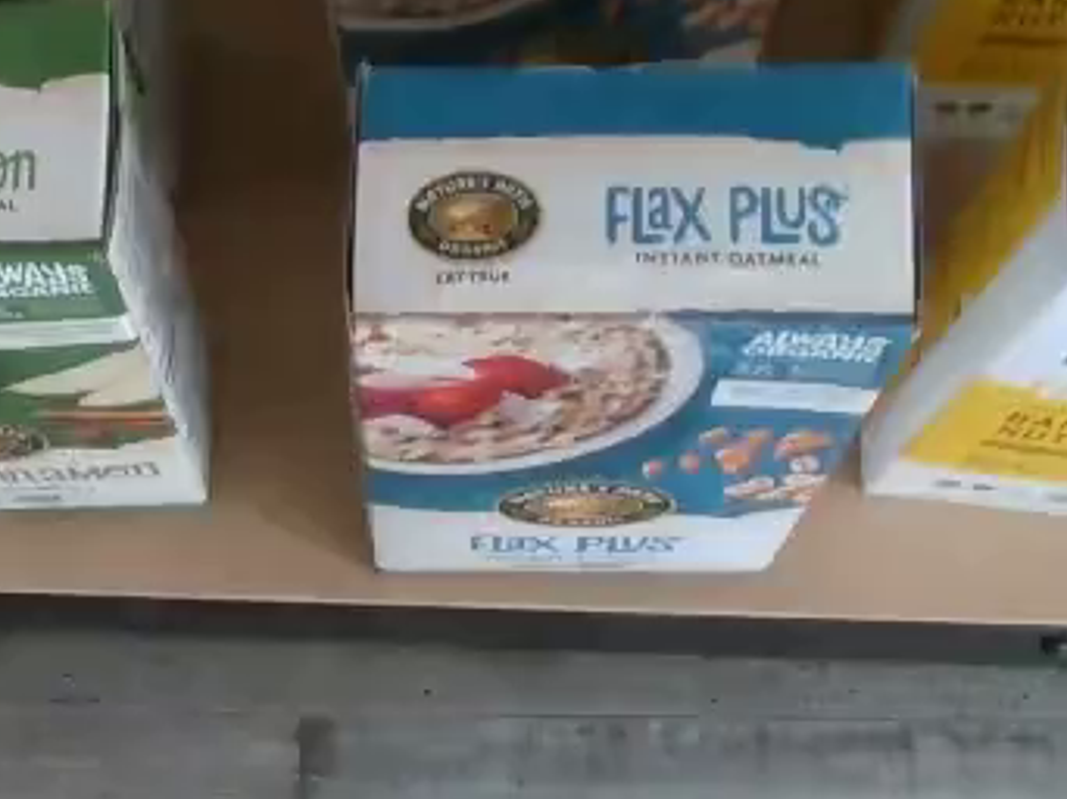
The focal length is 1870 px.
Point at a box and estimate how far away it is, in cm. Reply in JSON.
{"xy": [634, 282], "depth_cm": 41.6}
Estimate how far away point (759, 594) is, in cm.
60.9
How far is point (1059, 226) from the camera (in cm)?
42.3
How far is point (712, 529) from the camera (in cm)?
55.2
